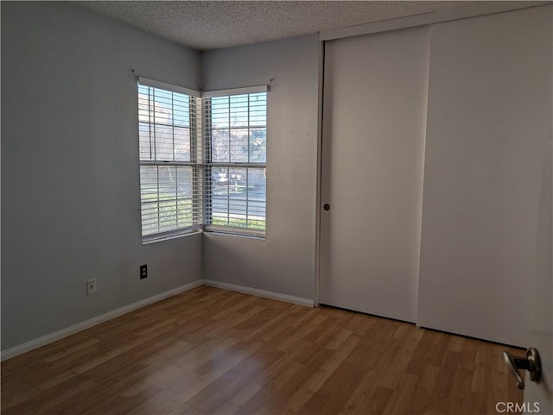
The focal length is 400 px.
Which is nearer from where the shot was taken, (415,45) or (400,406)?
(400,406)

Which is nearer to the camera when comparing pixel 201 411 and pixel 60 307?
pixel 201 411

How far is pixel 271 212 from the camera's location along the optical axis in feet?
12.8

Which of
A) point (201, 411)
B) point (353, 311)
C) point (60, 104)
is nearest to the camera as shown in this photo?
point (201, 411)

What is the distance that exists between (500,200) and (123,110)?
120 inches

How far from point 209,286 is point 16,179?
7.27ft

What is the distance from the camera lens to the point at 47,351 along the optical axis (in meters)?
2.78

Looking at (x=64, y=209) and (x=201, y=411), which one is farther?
(x=64, y=209)

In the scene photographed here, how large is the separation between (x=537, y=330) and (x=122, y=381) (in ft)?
7.50

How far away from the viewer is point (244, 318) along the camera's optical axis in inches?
135

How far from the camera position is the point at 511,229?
2869 millimetres

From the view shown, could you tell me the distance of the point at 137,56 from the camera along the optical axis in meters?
3.45

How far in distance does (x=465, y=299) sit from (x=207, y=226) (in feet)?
8.59

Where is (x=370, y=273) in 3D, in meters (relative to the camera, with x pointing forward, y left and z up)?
(3.50, -0.83, -0.59)

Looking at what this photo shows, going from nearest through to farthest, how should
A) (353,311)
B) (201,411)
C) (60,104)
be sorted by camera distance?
(201,411), (60,104), (353,311)

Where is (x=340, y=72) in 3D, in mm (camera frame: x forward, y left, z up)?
(3486, -559, 1187)

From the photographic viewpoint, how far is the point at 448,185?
3.05 meters

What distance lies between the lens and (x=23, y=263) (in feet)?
8.93

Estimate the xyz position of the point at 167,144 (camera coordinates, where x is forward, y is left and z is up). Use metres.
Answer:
(3.83, 1.06, 0.61)

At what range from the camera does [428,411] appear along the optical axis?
2141 millimetres

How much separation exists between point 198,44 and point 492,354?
12.1 ft

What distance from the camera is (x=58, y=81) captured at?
9.36 feet

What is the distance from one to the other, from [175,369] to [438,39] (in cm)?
303
